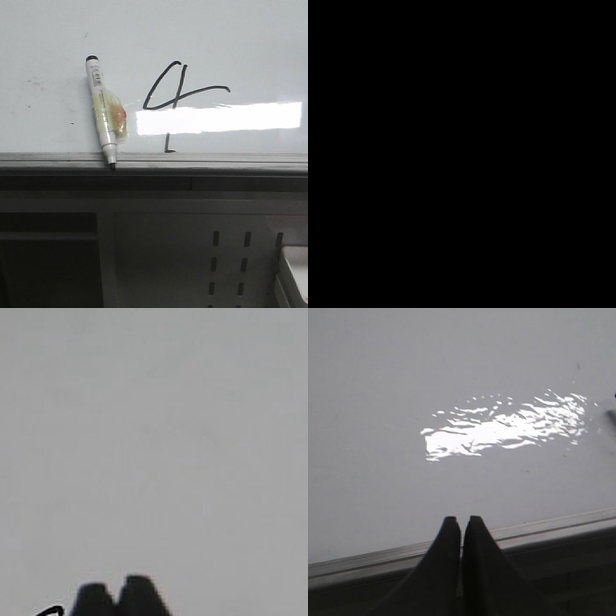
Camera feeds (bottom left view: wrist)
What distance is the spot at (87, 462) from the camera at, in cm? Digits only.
49.2
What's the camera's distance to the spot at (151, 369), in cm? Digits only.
53.1
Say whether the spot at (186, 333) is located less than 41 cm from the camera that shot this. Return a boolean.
False
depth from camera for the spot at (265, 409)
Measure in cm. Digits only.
47.4
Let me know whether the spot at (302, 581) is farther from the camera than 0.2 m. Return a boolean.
True
